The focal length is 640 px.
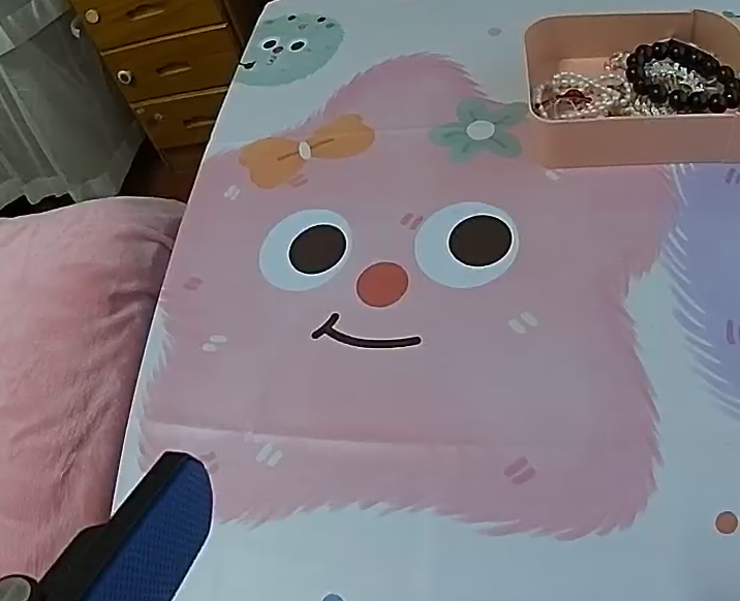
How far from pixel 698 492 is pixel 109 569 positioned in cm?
30.4

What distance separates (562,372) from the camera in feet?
1.143

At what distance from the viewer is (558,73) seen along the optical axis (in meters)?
0.457

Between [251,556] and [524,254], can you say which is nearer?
[251,556]

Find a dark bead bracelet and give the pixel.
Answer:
[685, 74]

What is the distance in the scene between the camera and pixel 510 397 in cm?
34.9

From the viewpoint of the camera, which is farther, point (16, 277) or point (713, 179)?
point (16, 277)

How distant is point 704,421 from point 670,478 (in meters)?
0.039

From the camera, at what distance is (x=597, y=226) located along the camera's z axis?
393 millimetres

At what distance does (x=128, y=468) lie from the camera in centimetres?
38.6

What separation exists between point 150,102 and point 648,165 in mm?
1198

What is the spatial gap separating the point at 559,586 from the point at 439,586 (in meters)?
0.062

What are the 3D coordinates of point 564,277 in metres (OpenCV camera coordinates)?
(0.120, -0.014, 0.380)

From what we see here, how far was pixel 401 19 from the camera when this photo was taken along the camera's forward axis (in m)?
0.566

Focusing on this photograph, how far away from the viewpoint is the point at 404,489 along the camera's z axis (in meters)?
0.337

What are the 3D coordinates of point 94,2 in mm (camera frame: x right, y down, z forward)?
(-576, -581, 1095)

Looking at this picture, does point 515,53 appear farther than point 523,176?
Yes

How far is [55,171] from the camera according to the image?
1329mm
